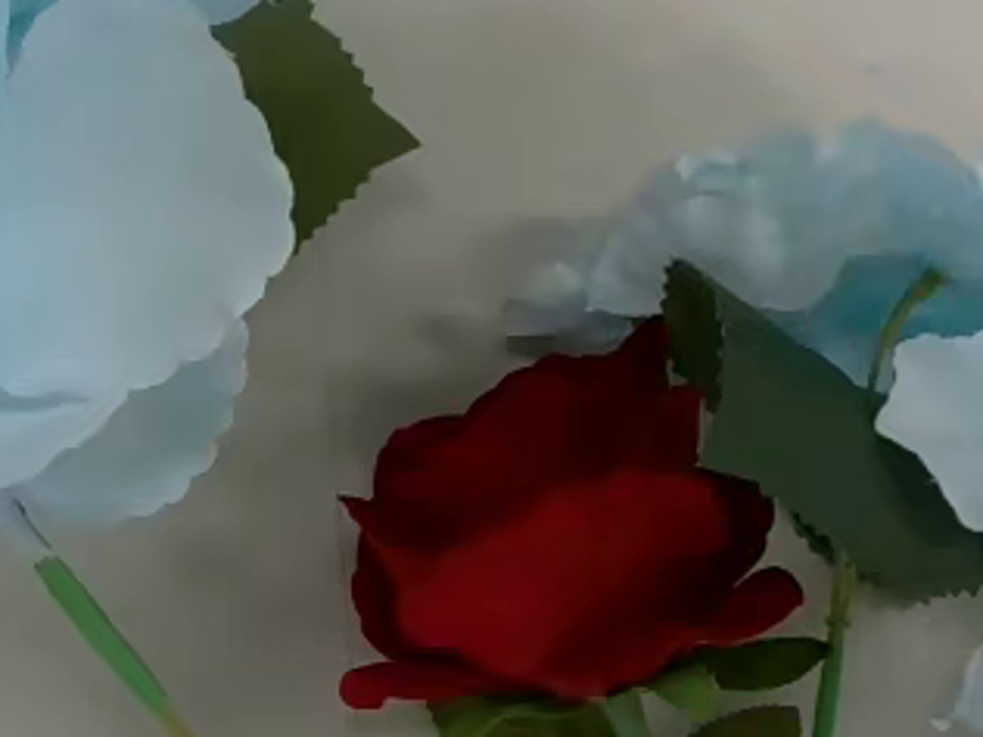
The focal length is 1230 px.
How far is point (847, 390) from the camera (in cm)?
21.4
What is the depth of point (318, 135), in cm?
24.3
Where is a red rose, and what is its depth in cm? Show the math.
Position in the image: (561, 551)
Opposite edges: (480, 399), (593, 699)
Apparent size = sqrt((593 - 480)^2 + (699 - 399)^2) = 321 px
Real size: about 5.9 cm
Depth = focal length * real size / apparent size = 1230 * 5.9 / 321 = 22.6 cm
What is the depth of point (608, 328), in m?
0.28
